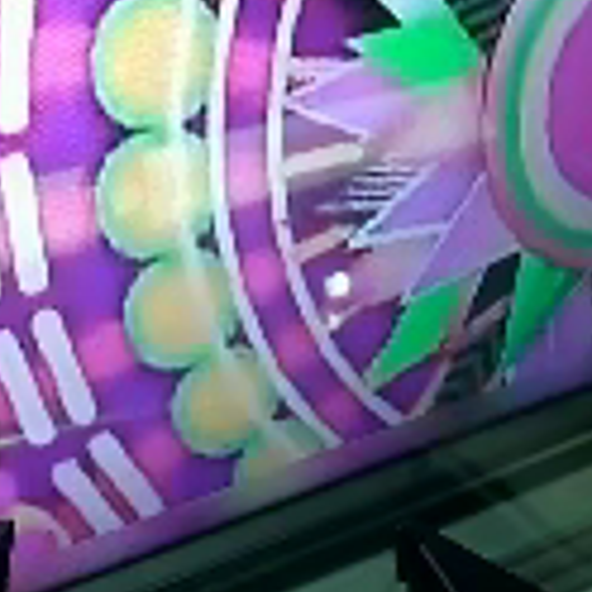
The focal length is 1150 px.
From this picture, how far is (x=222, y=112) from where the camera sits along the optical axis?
28.8 cm

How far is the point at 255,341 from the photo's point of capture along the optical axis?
0.322m

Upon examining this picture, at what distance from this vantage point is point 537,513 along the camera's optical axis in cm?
41.1

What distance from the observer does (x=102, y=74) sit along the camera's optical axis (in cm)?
26.8

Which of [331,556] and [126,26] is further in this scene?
[331,556]

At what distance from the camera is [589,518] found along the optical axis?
16.82 inches

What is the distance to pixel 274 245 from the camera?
31.2 cm

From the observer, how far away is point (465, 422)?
0.376 m

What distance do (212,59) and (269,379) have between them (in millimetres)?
95

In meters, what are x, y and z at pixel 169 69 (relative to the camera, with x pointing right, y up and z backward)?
(-0.030, 0.054, -0.277)

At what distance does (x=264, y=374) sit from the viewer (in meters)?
0.328

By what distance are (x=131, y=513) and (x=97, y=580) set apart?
2.3 centimetres

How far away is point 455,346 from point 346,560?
0.079 m

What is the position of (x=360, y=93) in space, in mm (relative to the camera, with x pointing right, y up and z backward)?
(17, 53, -307)

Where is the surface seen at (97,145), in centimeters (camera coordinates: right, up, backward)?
(-4.7, 3.6, -27.5)

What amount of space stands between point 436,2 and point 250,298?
3.59 inches

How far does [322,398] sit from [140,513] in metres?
0.063

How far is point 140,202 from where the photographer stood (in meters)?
0.286

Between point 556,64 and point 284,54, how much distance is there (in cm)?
8.8
